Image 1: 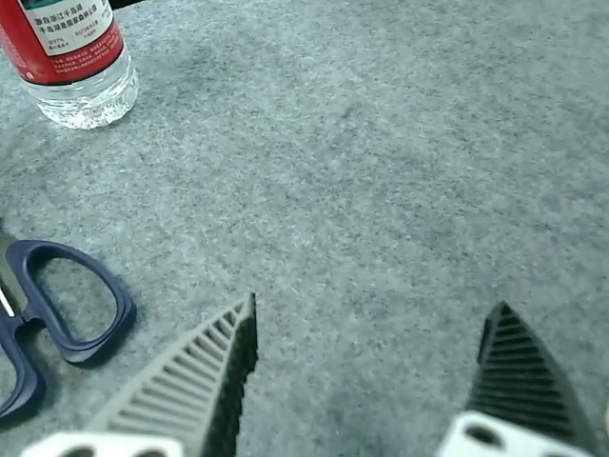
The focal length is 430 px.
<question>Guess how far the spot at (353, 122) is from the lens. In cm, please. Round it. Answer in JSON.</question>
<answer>{"result_cm": 21}</answer>
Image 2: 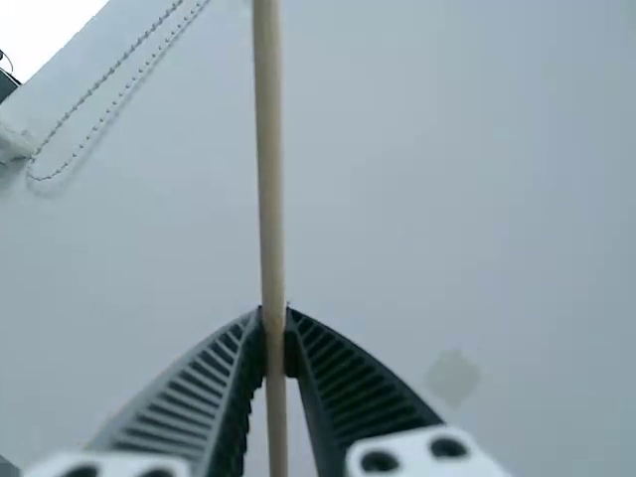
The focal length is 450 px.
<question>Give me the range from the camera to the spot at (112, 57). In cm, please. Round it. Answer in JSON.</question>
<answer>{"result_cm": 54}</answer>
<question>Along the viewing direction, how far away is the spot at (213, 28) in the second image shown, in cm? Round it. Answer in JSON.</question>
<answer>{"result_cm": 55}</answer>
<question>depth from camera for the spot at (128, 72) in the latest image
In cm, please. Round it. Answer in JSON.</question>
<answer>{"result_cm": 53}</answer>
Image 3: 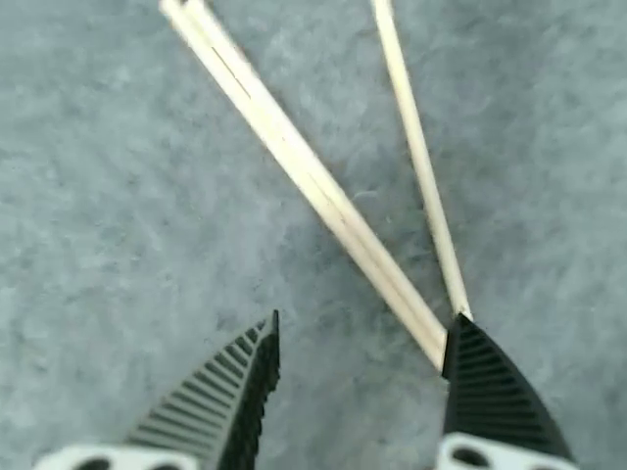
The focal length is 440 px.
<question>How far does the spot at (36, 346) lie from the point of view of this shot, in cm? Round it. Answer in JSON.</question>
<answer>{"result_cm": 16}</answer>
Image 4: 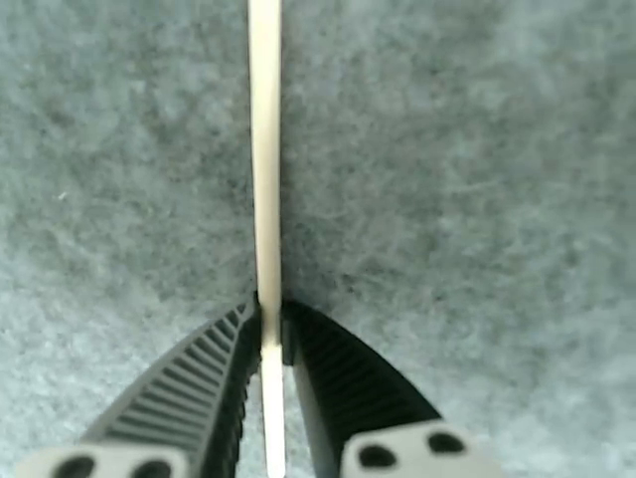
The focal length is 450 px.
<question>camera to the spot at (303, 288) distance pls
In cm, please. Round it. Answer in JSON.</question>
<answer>{"result_cm": 13}</answer>
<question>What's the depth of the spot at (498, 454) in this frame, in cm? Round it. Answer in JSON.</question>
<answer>{"result_cm": 15}</answer>
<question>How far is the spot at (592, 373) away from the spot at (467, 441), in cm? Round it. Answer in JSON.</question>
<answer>{"result_cm": 8}</answer>
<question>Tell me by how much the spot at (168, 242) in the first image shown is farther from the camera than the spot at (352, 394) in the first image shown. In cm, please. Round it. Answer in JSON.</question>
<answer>{"result_cm": 3}</answer>
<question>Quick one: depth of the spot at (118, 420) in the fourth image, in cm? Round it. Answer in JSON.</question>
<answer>{"result_cm": 8}</answer>
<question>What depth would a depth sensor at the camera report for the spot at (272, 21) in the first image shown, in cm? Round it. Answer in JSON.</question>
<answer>{"result_cm": 24}</answer>
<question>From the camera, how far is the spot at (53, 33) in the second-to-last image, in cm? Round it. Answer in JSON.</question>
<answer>{"result_cm": 13}</answer>
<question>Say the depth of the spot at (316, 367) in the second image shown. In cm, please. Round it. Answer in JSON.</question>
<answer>{"result_cm": 10}</answer>
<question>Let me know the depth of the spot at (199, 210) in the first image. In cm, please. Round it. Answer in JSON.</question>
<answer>{"result_cm": 18}</answer>
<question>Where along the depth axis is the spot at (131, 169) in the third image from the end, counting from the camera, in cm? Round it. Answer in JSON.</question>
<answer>{"result_cm": 49}</answer>
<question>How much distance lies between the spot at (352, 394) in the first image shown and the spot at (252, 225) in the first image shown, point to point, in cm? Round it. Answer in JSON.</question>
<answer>{"result_cm": 8}</answer>
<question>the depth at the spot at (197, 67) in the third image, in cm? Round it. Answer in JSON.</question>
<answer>{"result_cm": 13}</answer>
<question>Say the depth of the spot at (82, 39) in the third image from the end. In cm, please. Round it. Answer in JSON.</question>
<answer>{"result_cm": 55}</answer>
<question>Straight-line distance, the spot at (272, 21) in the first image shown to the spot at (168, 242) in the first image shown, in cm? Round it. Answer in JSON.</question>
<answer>{"result_cm": 14}</answer>
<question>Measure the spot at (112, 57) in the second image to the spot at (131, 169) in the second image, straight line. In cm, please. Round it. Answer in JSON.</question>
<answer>{"result_cm": 15}</answer>
